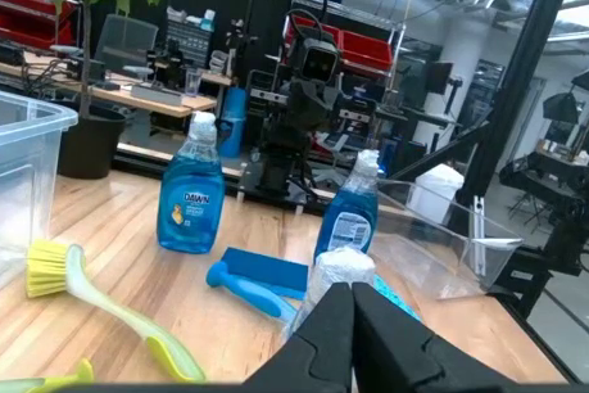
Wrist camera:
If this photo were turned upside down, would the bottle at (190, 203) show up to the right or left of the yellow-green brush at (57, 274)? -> left
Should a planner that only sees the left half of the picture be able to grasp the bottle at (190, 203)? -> yes
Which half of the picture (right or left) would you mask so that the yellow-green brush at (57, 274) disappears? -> left
